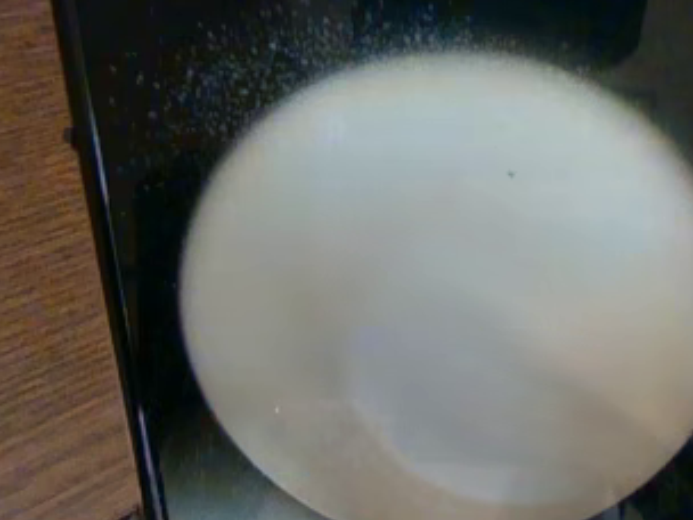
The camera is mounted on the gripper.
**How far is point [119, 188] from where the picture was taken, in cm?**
approx. 7.5 centimeters

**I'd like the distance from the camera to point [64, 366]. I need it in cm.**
approx. 13.9 centimeters

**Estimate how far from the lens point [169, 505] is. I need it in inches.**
approx. 3.5 inches

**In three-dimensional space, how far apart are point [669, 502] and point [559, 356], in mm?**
approx. 25 millimeters

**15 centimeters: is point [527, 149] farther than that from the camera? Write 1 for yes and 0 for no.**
0

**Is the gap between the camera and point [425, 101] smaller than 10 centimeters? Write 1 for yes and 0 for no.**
1

